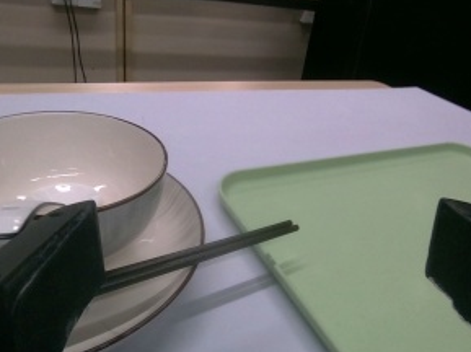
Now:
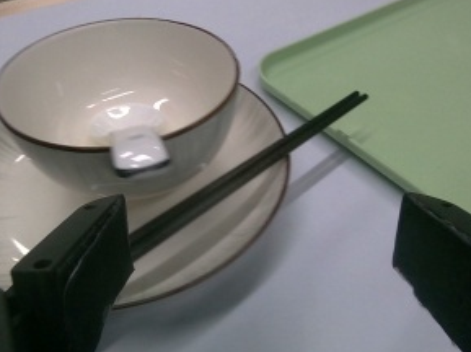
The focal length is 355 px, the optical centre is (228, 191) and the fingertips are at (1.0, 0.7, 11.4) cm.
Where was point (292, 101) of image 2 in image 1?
[238, 219]
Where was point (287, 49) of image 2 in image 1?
[253, 172]
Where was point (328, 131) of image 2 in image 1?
[260, 253]
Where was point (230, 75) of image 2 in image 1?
[159, 166]
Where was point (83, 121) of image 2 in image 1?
[25, 192]
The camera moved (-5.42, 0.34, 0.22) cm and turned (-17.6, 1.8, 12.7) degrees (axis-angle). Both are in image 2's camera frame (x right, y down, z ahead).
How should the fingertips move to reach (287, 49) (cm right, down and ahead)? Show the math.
In image 1: (253, 172)
Lens distortion: small
With the camera's turn undone = (253, 172) rotated by (17.6, -1.8, -12.7) degrees = (225, 54)
Shift in x = 225 − 287 = -62 px
Pixels from centre = 225 − 228 = -3 px
Depth = (focal length × move right − pixels from centre × move ahead) / shift = (355 × (-5.42) − (-3) × 0.22) / (-62) = (-1924.1 − (-0.66)) / (-62) = -1923.44 / (-62) = 31.0 cm
Right of the camera = (x − centre x) × depth / focal length = (287 − 228) × 31.0 / 355 = 5.2 cm
Down from the camera = (y − centre y) × depth / focal length = (49 − 191) × 31.0 / 355 = -12.4 cm
From the fingertips = (right, down, depth) − fingertips = (5.2, -12.4, 31.0) − (1.0, 0.7, 11.4) = (4.2, -13.1, 19.6) cm
Would the fingertips close on that exact spot? no
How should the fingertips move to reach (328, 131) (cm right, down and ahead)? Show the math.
In image 1: (260, 253)
Lens distortion: small
With the camera's turn undone = (260, 253) rotated by (17.6, -1.8, -12.7) degrees = (249, 137)
Shift in x = 249 − 328 = -79 px
Pixels from centre = 249 − 228 = 21 px
Depth = (focal length × move right − pixels from centre × move ahead) / shift = (355 × (-5.42) − 21 × 0.22) / (-79) = (-1924.1 − 4.62) / (-79) = -1928.72 / (-79) = 24.4 cm
Right of the camera = (x − centre x) × depth / focal length = (328 − 228) × 24.4 / 355 = 6.9 cm
Down from the camera = (y − centre y) × depth / focal length = (131 − 191) × 24.4 / 355 = -4.1 cm
From the fingertips = (right, down, depth) − fingertips = (6.9, -4.1, 24.4) − (1.0, 0.7, 11.4) = (5.9, -4.8, 13.0) cm
Would the fingertips close on that exact spot? no
